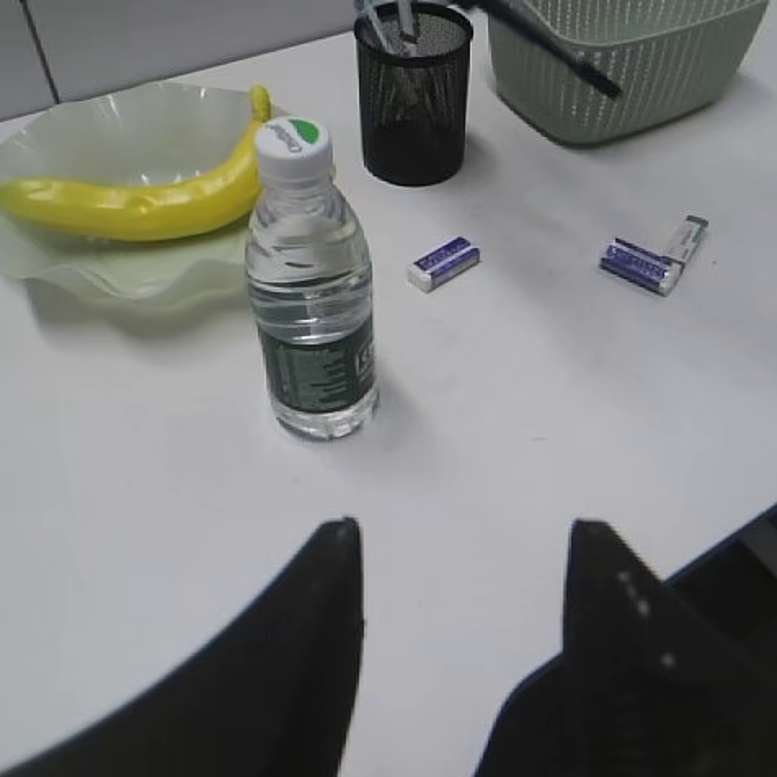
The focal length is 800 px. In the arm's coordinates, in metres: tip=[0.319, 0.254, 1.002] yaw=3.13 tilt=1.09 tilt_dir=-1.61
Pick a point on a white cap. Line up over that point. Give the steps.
White cap: at (293, 146)
Where the gripper would land: below the image
Offset right in the image: about -0.062 m
Offset up in the image: about 0.225 m
Image right, in the arm's axes = (cos(yaw), sin(yaw)) = (cos(3.13), sin(3.13)) = (-1.000, 0.012)
Image up, in the arm's axes = (-sin(yaw), cos(yaw)) = (-0.012, -1.000)
Move = offset right * image right + offset up * image up = -0.062 * (-1.000, 0.012) + 0.225 * (-0.012, -1.000) = (0.059, -0.226) m
Target = tip + move = (0.319, 0.254) + (0.059, -0.226) = (0.378, 0.028) m
Distance to move = sqrt(0.059^2 + (-0.226)^2) = 0.234 m
Lined up to begin with (within 0.02 m)? 0.234 >= 0.02, so no
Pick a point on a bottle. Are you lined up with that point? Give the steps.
Bottle: at (307, 265)
Where the gripper would land: below the image
Offset right in the image: about -0.058 m
Offset up in the image: about 0.212 m
Image right, in the arm's axes = (cos(yaw), sin(yaw)) = (cos(3.13), sin(3.13)) = (-1.000, 0.012)
Image up, in the arm's axes = (-sin(yaw), cos(yaw)) = (-0.012, -1.000)
Move = offset right * image right + offset up * image up = -0.058 * (-1.000, 0.012) + 0.212 * (-0.012, -1.000) = (0.055, -0.213) m
Target = tip + move = (0.319, 0.254) + (0.055, -0.213) = (0.374, 0.041) m
Distance to move = sqrt(0.055^2 + (-0.213)^2) = 0.220 m
Lined up (within 0.02 m)? 0.220 >= 0.02, so no
